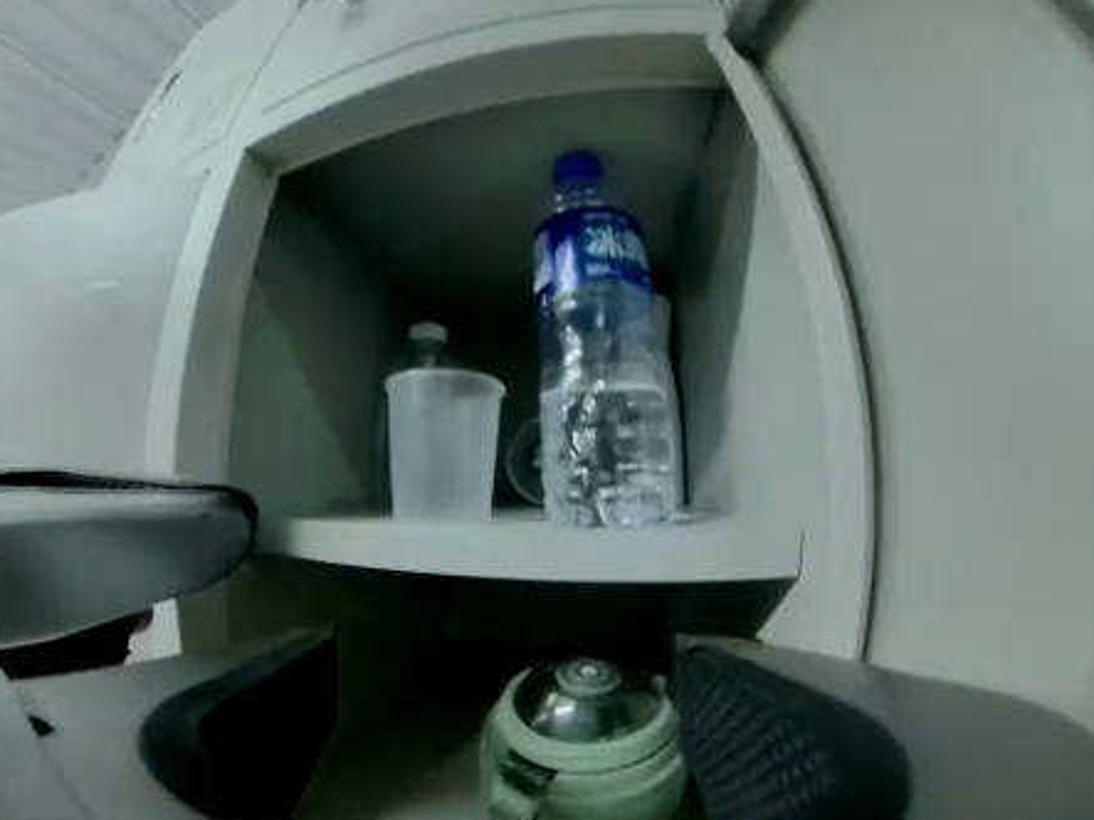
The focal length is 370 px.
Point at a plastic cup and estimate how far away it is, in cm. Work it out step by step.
Location: (440, 411)
Opposite edges: (391, 444), (497, 444)
Span in pixels = 497 - 391 = 106 px
Actual span ≈ 5.5 cm
Depth = focal length × actual span / span in pixels = 370 × 5.5 / 106 = 19.2 cm
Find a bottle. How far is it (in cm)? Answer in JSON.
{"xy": [606, 416], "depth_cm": 16.5}
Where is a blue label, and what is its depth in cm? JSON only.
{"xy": [588, 245], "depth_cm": 17.0}
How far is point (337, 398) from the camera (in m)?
0.29
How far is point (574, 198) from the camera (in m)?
0.18
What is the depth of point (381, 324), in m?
0.34
